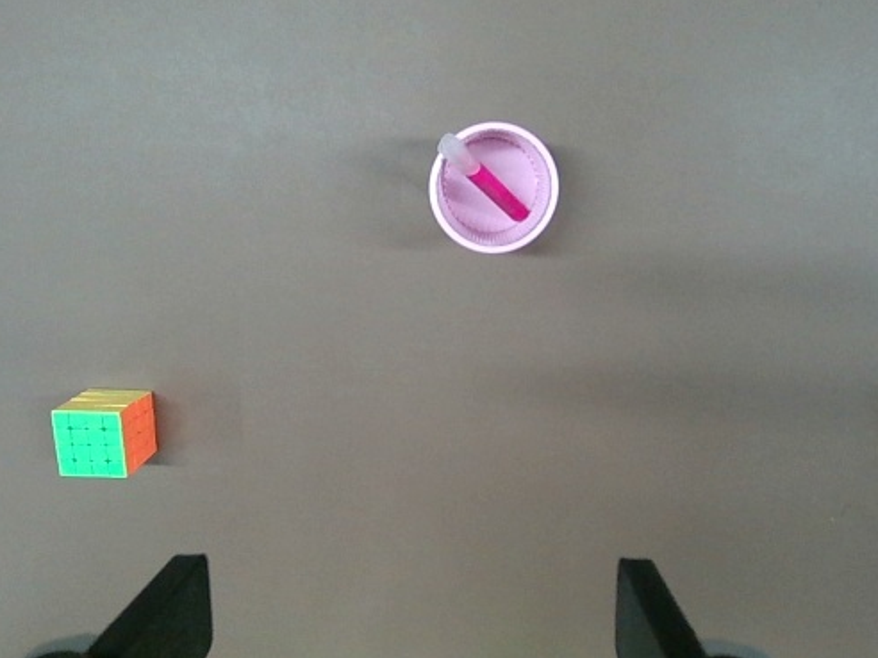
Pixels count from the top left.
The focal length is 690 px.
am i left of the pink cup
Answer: yes
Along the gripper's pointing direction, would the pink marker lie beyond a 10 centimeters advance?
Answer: yes
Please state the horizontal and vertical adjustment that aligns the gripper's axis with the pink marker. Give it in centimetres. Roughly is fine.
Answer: 1 right and 16 up
